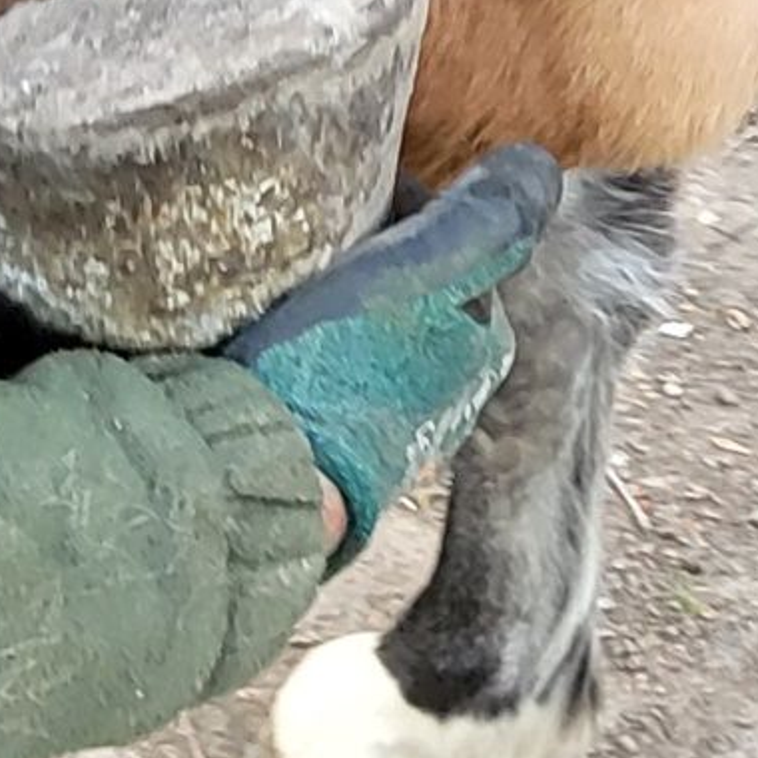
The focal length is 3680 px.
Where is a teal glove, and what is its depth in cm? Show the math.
Position in the image: (403, 332)
Edge pixels: (334, 567), (533, 150)
Size in the image = √((533 - 334)² + (567 - 150)²) = 462 px
Physical size ≈ 13.4 cm
Depth = focal length · physical size / size in the image = 3680 · 13.4 / 462 = 106.7 cm
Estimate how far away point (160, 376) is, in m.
1.052
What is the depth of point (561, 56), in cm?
111.5
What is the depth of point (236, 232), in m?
1.046
